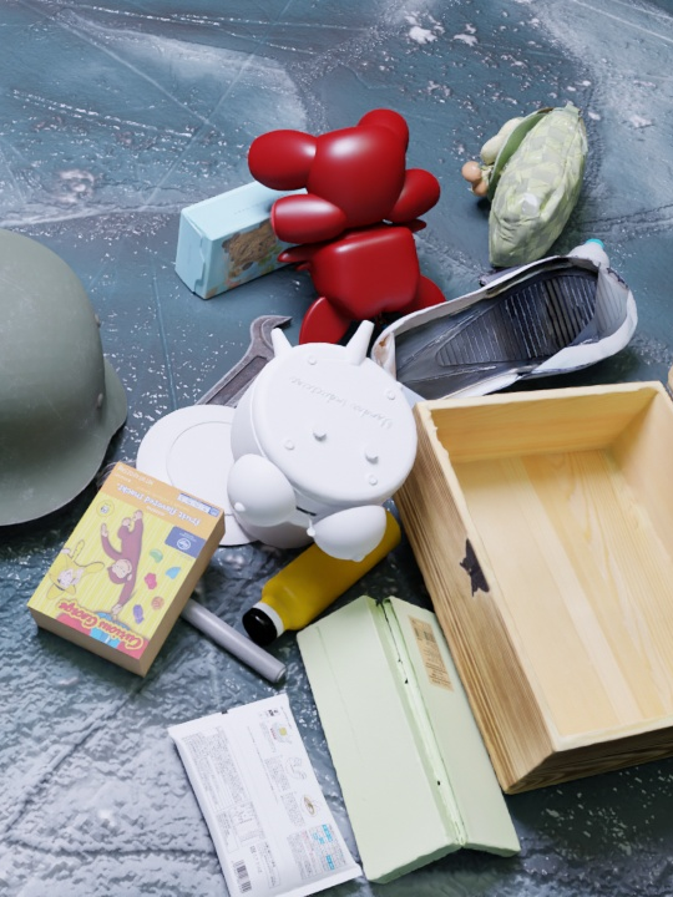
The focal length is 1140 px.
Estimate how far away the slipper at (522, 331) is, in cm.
103.7
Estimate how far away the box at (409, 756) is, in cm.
79.6
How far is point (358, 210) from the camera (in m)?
0.959
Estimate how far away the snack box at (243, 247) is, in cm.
108.4
